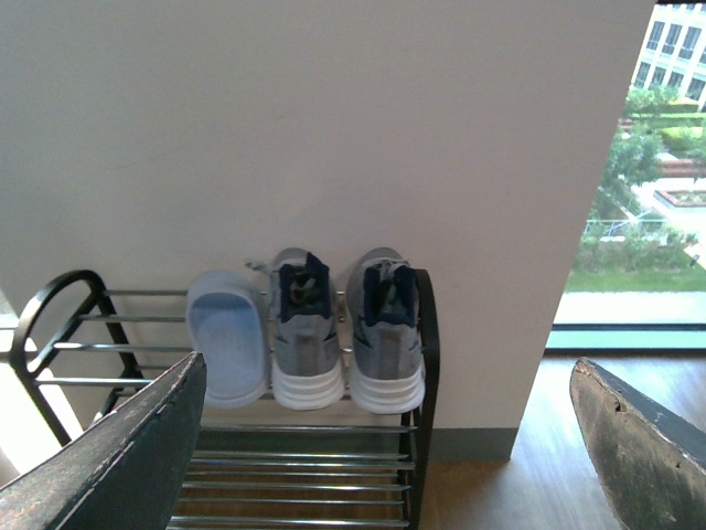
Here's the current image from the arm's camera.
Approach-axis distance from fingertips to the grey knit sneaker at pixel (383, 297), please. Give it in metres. 0.34 m more.
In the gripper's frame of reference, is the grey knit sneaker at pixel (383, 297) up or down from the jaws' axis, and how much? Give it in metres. It's 0.21 m down.
